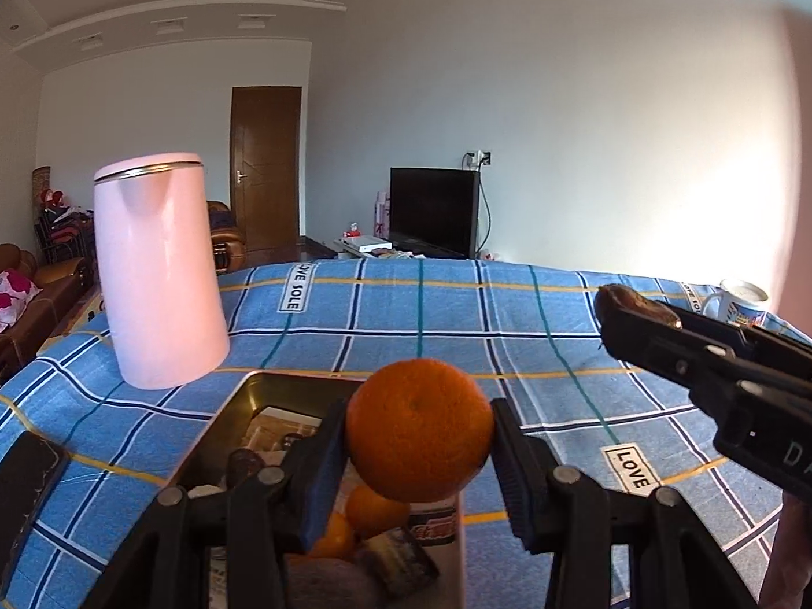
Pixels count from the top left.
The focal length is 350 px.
- which one closer to camera, the orange at pixel <420, 421> or the tall pink kettle?
- The orange
- Tell me the width of the orange at pixel <420, 421> in the real world.
- ~4.3 centimeters
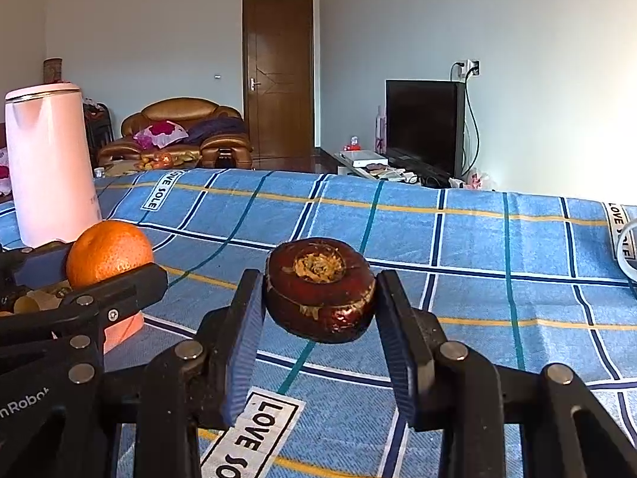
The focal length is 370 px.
- which one closer to camera, the dark brown round fruit or the pink kettle?
- The dark brown round fruit
- Tell me the width of the dark brown round fruit in the real world.
- ~3.4 centimeters
